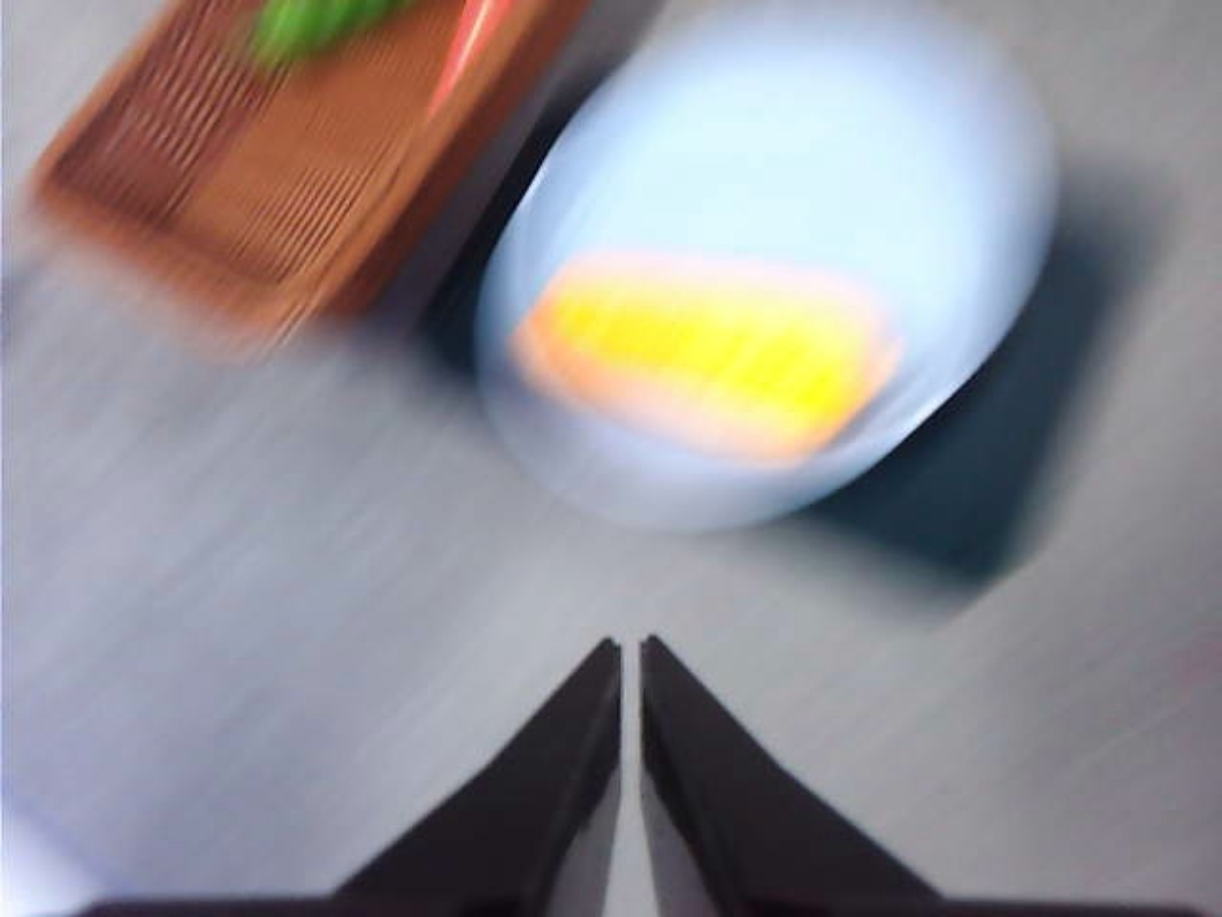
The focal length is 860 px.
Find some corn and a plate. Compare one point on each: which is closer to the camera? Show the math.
Corn: pixel (707, 354), depth ≈ 30.8 cm
Plate: pixel (917, 172), depth ≈ 34.9 cm
Depths: 30.8 < 34.9
Closer to the camera: corn
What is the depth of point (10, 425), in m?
0.436
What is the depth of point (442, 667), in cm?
33.5
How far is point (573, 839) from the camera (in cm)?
7.6
